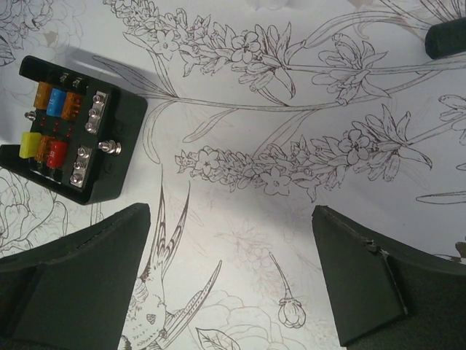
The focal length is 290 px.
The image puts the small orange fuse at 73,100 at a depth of 0.197 metres.
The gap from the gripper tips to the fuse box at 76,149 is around 0.124 metres.
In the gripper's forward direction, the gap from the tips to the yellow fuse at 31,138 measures 0.069 metres.
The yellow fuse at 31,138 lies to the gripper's left.
